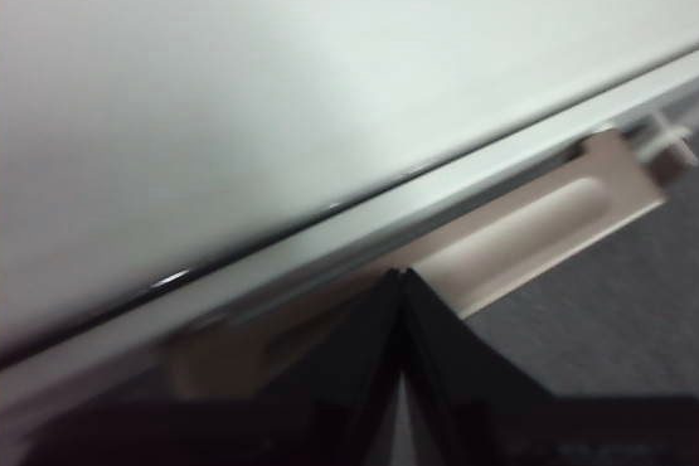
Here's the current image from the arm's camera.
Operator: Please state the horizontal and vertical adjustment that aligns the gripper's axis with the beige handle at (542, 231). I need it in millimeters. Roughly is fine.
Robot: Right by 35mm and up by 7mm.
Operator: Tell me the along-axis distance from the gripper's tips to the beige handle at (542, 231). I need it in millimeters. Roughly is fine.
Robot: 25mm.
